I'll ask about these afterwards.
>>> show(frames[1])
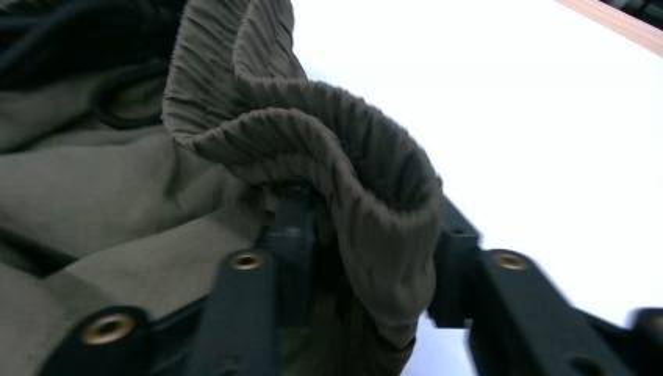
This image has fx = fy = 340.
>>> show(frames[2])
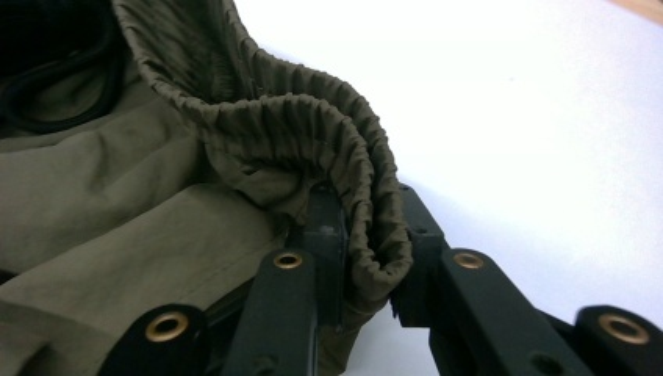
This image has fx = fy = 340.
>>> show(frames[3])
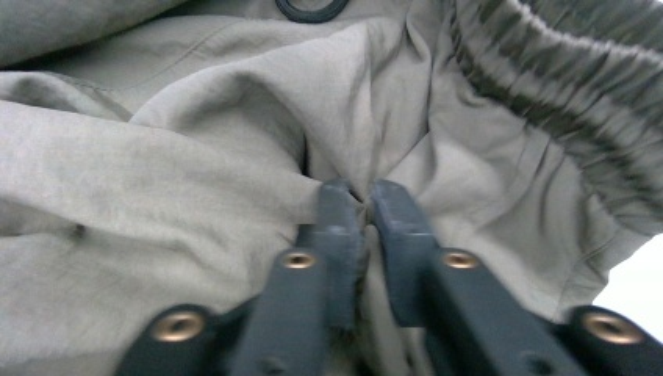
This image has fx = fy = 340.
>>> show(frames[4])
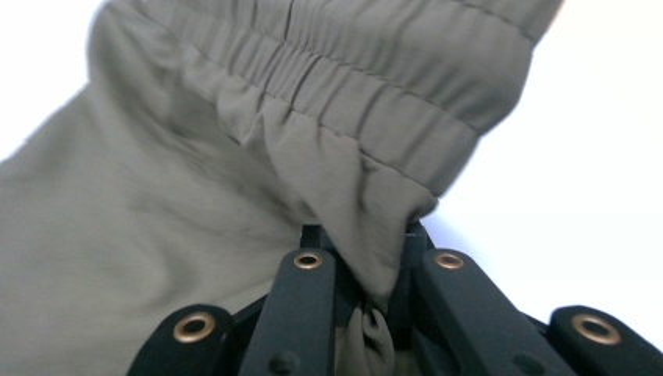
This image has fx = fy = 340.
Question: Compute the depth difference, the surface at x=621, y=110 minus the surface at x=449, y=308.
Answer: 9.8 centimeters.

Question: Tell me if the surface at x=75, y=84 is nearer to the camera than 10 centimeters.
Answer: No.

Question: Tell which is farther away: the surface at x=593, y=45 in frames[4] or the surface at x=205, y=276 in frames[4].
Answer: The surface at x=593, y=45 in frames[4].

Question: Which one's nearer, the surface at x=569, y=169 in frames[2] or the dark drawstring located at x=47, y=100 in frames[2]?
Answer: The dark drawstring located at x=47, y=100 in frames[2].

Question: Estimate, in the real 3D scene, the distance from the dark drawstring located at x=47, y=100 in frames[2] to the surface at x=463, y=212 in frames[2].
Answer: 19.2 centimeters.

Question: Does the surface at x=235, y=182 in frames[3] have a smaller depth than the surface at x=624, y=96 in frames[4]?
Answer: Yes.

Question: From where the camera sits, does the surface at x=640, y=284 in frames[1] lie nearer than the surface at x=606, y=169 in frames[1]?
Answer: Yes.

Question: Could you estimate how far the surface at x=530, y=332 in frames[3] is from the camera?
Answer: 5.0 centimeters.

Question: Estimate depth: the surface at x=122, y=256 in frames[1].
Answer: 9.8 centimeters.

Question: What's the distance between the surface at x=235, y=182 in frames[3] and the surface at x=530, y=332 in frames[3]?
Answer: 7.5 centimeters.

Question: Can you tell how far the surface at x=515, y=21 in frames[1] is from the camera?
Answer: 26.2 centimeters.

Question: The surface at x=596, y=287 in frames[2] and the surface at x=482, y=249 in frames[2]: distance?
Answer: 5.5 centimeters.

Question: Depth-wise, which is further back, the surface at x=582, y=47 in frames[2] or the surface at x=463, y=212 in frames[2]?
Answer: The surface at x=582, y=47 in frames[2].

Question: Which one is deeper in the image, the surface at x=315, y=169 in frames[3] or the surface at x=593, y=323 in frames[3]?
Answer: The surface at x=315, y=169 in frames[3].

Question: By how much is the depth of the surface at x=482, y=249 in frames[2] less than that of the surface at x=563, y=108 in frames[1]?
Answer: 7.2 centimeters.

